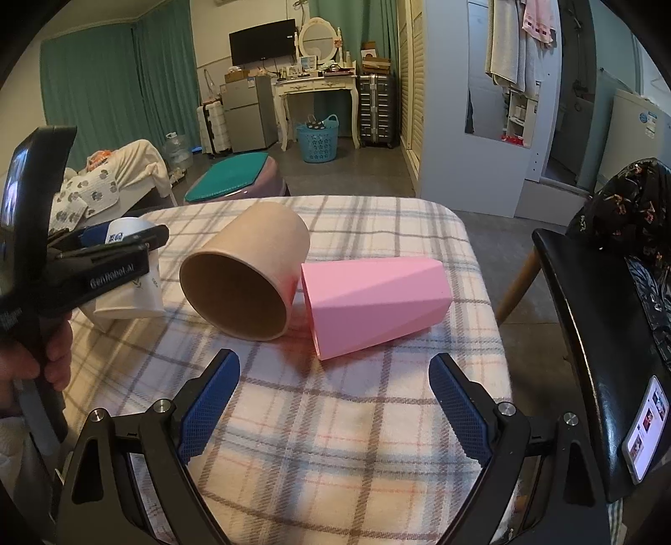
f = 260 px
### What distance is the point at (246, 186) from the camera at?
A. 24.9cm
B. 11.5cm
C. 53.7cm
C

### The point at (485, 83) is how far from the camera?
A. 111.2cm
B. 77.3cm
C. 159.9cm
B

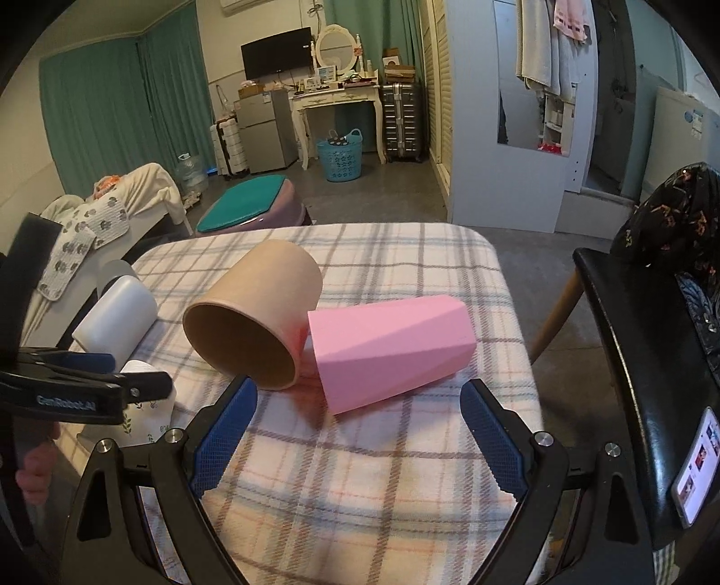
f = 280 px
### What distance is the point at (227, 335) from the camera at?
A. 11.9cm
B. 34.3cm
C. 58.2cm
D. 20.3cm
D

### The point at (502, 278) is how far from the camera?
A. 51.5cm
B. 12.3cm
C. 25.1cm
D. 6.0cm
C

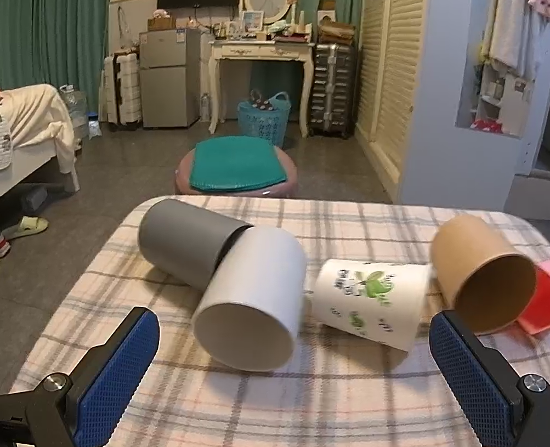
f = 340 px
### What distance is the point at (328, 112) from the camera at?
A. 235.9cm
B. 132.0cm
A

### The point at (259, 100) is how far from the camera?
A. 209.3cm
B. 385.6cm
A

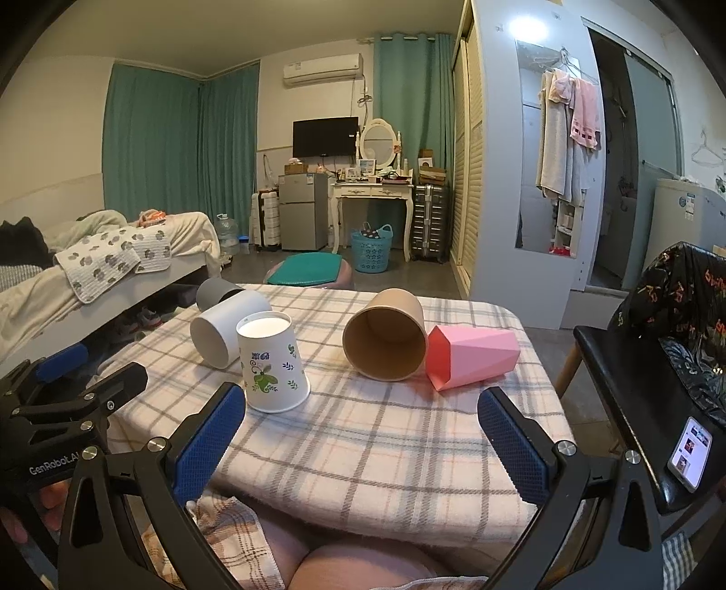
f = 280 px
### What distance is the point at (299, 360) from the camera at?
A. 9.0cm
B. 15.3cm
C. 25.9cm
C

### The point at (278, 288) is how far from the camera?
A. 370.1cm
B. 54.1cm
C. 102.7cm
D. 195.0cm
B

